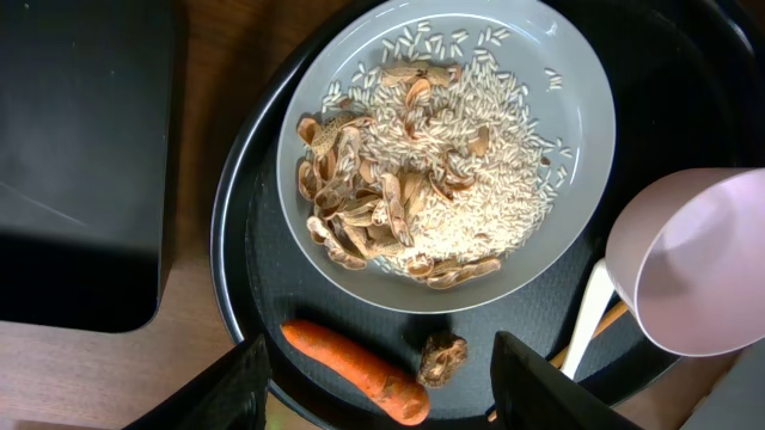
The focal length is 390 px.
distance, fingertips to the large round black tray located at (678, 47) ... 242 mm.
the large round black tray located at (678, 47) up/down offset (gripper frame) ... 62 mm up.
